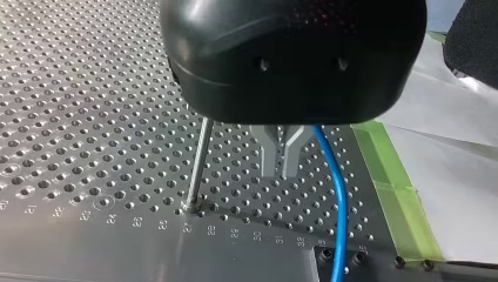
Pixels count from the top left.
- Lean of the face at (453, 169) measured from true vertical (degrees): 89 deg
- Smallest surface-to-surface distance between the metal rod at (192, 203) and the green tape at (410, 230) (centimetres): 18.9 cm
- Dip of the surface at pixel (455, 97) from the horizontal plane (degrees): 5 deg
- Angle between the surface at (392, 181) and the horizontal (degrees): 0 deg
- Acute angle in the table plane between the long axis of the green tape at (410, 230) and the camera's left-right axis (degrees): 89 deg
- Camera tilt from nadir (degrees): 50 deg
